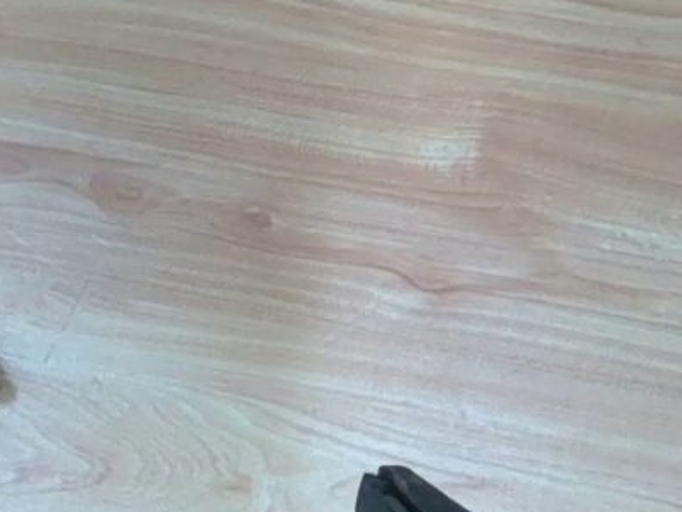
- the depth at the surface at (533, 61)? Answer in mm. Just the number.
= 384
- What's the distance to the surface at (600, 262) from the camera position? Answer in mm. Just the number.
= 383
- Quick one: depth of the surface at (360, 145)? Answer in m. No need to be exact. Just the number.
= 0.38
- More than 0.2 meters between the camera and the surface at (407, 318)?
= Yes
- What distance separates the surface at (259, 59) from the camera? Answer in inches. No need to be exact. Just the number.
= 15
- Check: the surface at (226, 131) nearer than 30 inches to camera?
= Yes
